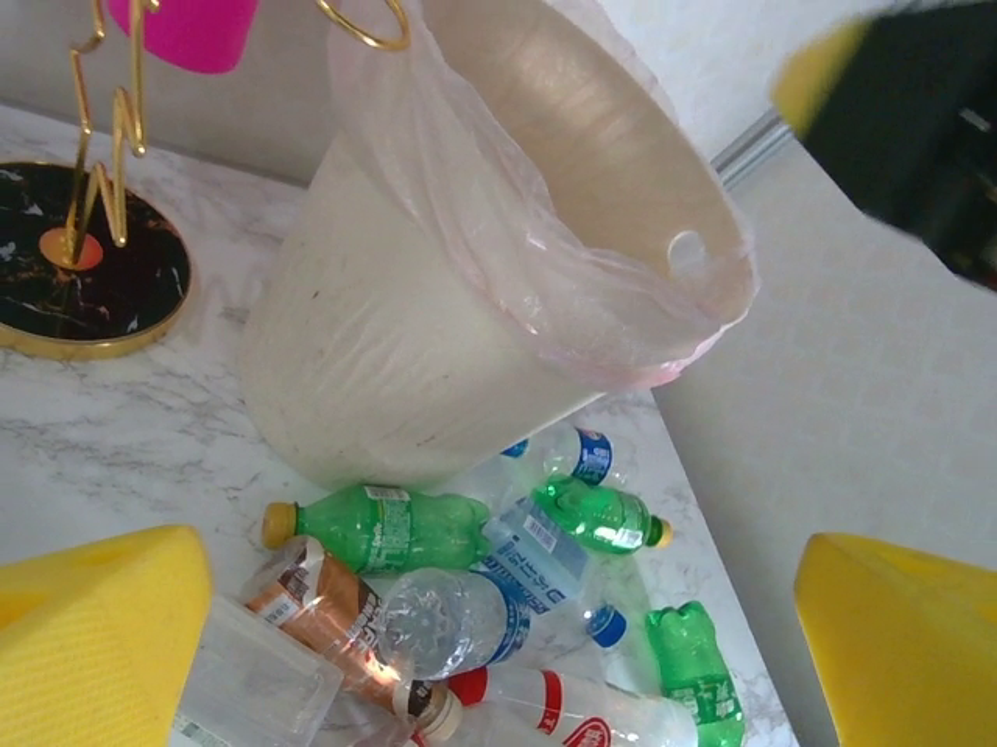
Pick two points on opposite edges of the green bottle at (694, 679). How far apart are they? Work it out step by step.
Actual size ≈ 6.0 cm
Opposite edges: (662, 690), (726, 669)
Size in the image = √((726 − 662)² + (690 − 669)²) = 67 px
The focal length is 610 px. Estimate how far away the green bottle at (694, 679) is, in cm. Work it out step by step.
Distance = focal length × actual size ÷ size in the image = 610 × 6.0 ÷ 67 = 54.6 cm
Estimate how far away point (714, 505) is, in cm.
80.6
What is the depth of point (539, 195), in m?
0.240
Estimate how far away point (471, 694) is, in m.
0.418
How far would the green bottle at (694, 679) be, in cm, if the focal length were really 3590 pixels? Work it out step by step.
Distance = focal length × actual size ÷ size in the image = 3590 × 6.0 ÷ 67 = 321.5 cm
